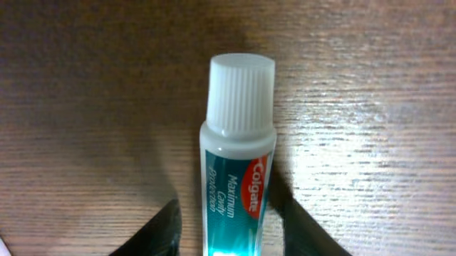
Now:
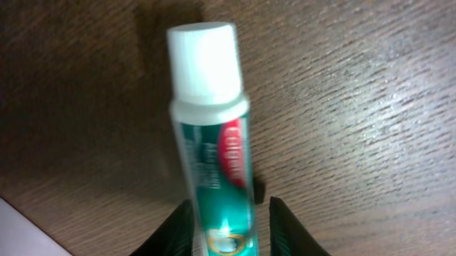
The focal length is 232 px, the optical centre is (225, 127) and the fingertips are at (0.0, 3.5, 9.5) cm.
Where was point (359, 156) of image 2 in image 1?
[321, 196]
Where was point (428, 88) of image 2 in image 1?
[405, 161]
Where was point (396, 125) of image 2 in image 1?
[365, 182]
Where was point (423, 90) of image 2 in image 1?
[401, 161]
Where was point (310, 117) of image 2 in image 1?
[299, 141]
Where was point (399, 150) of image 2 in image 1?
[355, 205]
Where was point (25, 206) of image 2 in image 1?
out of view
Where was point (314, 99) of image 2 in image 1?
[312, 126]
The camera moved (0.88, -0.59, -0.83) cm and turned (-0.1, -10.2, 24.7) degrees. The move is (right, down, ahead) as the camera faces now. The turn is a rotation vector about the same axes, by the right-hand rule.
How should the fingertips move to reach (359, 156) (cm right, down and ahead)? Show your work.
In image 1: (321, 196)
Lens distortion: small
Without the rotation = (321, 196) rotated by (0.1, 10.2, -24.7) degrees = (396, 142)
Shift in x = 396 - 359 = 37 px
Pixels from centre = 396 - 225 = 171 px
Depth = (focal length * move right - pixels from centre * move ahead) / shift = (232 * 0.88 - 171 * (-0.83)) / 37 = (204.16 - (-141.93)) / 37 = 346.09 / 37 = 9.4 cm
Right of the camera = (x - centre x) * depth / focal length = (359 - 225) * 9.4 / 232 = 5.4 cm
Down from the camera = (y - centre y) * depth / focal length = (156 - 127) * 9.4 / 232 = 1.2 cm
From the fingertips = (right, down, depth) - fingertips = (5.4, 1.2, 9.4) - (0.0, 3.5, 9.5) = (5.4, -2.3, -0.1) cm
If I closed now, would that point be between the fingertips? no
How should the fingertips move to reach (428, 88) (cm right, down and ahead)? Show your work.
In image 1: (405, 161)
Lens distortion: small
Without the rotation = (405, 161) rotated by (0.1, 10.2, -24.7) degrees = (479, 64)
Shift in x = 479 - 428 = 51 px
Pixels from centre = 479 - 225 = 254 px
Depth = (focal length * move right - pixels from centre * move ahead) / shift = (232 * 0.88 - 254 * (-0.83)) / 51 = (204.16 - (-210.82)) / 51 = 414.98 / 51 = 8.1 cm
Right of the camera = (x - centre x) * depth / focal length = (428 - 225) * 8.1 / 232 = 7.1 cm
Down from the camera = (y - centre y) * depth / focal length = (88 - 127) * 8.1 / 232 = -1.4 cm
From the fingertips = (right, down, depth) - fingertips = (7.1, -1.4, 8.1) - (0.0, 3.5, 9.5) = (7.1, -4.9, -1.4) cm
If I closed now, would that point be between the fingertips? no
